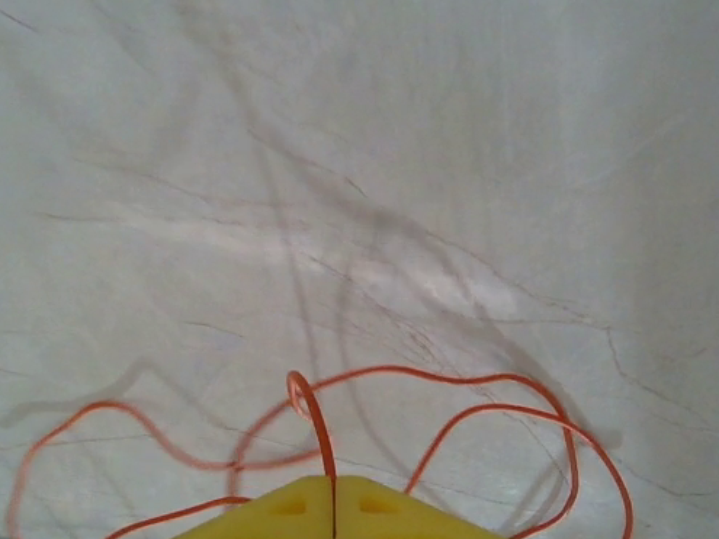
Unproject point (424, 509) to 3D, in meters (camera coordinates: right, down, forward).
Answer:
(0.009, 0.033, 0.077)

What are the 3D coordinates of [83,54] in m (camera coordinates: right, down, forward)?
(-0.068, -0.053, 0.138)

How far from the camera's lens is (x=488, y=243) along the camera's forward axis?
0.145m

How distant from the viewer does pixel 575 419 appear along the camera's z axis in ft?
0.538

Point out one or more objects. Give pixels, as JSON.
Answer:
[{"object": "red cable", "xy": [448, 423]}]

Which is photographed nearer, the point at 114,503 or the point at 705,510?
the point at 705,510

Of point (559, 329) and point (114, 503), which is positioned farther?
point (114, 503)

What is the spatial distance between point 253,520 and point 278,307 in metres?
0.091

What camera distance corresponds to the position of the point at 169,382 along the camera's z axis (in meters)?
0.178

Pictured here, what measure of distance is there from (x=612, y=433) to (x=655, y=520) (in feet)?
0.122

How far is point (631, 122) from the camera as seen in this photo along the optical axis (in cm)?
13.0

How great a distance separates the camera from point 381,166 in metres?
0.141

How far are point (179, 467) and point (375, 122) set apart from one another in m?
0.135

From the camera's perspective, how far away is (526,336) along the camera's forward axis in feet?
0.508

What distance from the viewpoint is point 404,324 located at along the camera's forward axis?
0.158 m

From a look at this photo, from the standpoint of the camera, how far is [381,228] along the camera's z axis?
0.147m

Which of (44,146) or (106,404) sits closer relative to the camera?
(44,146)

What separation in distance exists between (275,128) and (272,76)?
12mm
